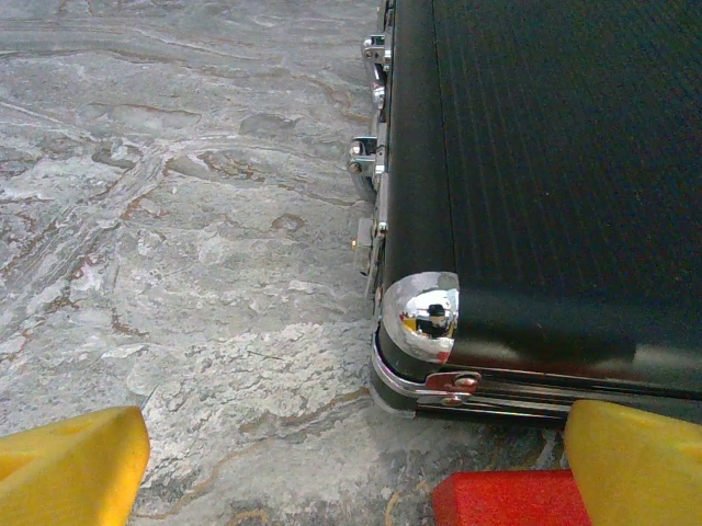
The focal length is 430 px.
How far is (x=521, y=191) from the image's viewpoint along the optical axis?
0.386ft

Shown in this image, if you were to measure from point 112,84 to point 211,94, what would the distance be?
0.063m

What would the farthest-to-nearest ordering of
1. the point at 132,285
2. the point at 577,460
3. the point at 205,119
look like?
the point at 205,119
the point at 132,285
the point at 577,460

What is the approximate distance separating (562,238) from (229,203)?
152 millimetres

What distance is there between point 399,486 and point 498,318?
0.075m

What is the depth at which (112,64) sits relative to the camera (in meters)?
0.277

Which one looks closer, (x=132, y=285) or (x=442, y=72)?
(x=442, y=72)

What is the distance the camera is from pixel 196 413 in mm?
148

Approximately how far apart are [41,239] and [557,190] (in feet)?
0.687

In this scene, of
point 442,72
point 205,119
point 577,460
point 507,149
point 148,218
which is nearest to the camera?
point 577,460

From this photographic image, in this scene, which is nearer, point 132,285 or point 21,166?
point 132,285

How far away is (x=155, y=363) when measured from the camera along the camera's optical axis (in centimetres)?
15.8

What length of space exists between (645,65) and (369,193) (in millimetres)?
120

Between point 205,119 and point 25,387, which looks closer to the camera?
point 25,387

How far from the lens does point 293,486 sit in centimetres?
13.5

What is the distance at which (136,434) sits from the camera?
0.298 ft

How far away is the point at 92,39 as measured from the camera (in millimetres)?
295

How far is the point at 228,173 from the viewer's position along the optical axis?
8.65 inches

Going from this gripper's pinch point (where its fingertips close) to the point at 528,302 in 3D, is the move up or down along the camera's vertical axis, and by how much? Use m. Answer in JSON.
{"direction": "up", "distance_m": 0.026}

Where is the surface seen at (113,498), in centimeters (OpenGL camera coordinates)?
(-4.6, -4.6, -8.2)

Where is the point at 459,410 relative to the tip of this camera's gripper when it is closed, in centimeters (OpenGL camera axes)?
(3.0, -0.8, -3.2)

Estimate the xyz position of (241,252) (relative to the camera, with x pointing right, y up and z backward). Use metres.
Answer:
(-0.049, 0.005, -0.190)

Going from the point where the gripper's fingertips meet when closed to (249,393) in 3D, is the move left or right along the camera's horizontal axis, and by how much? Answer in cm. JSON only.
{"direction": "left", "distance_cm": 3.8}

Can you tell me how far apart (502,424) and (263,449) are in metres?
0.078

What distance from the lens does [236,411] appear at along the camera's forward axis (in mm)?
148

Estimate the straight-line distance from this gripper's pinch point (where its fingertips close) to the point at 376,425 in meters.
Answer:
0.059

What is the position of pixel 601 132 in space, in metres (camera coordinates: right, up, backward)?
(0.080, 0.042, -0.136)
